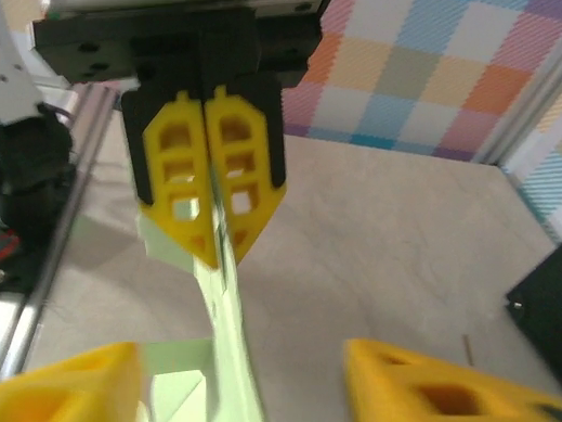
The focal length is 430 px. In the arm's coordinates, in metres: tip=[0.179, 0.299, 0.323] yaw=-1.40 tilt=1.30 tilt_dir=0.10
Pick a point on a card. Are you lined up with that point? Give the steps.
Card: at (236, 376)
Where the gripper would land if lowered straight down: below the picture
Error right in the picture ≈ 0.008 m
Error up in the picture ≈ 0.018 m
Picture right, in the arm's axes = (cos(yaw), sin(yaw)) = (cos(-1.40), sin(-1.40)) = (0.170, -0.985)
Picture up, in the arm's axes = (-sin(yaw), cos(yaw)) = (0.985, 0.170)
Move = error right * picture right + error up * picture up = 0.008 * (0.170, -0.985) + 0.018 * (0.985, 0.170) = (0.019, -0.005) m
Goal = tip + move = (0.179, 0.299) + (0.019, -0.005) = (0.198, 0.294) m
Length of the move = sqrt(0.019^2 + (-0.005)^2) = 0.01965 m
Lined up (within 0.02 m)? 0.01965 < 0.02, so yes
